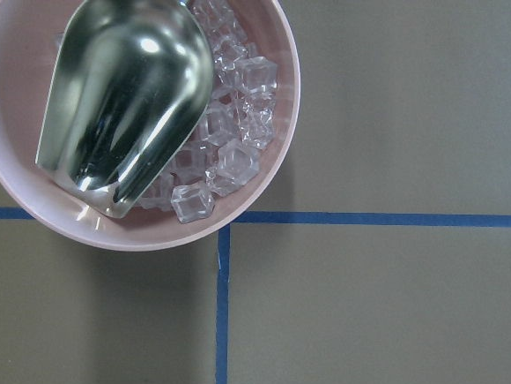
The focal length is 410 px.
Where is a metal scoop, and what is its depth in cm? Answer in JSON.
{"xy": [131, 88], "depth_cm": 26.0}
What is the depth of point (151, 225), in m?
0.294
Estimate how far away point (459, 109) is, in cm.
34.6
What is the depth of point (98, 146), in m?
0.271
